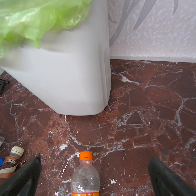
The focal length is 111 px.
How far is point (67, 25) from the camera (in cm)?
11.8
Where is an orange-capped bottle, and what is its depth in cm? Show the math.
Position in the image: (85, 178)
Endpoints: (73, 173), (98, 173)
Apparent size = 98 - 73 = 25 px
Real size ≈ 5.4 cm
Depth = focal length · real size / apparent size = 111 · 5.4 / 25 = 24.0 cm
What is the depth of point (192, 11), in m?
0.315
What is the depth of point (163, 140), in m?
0.272
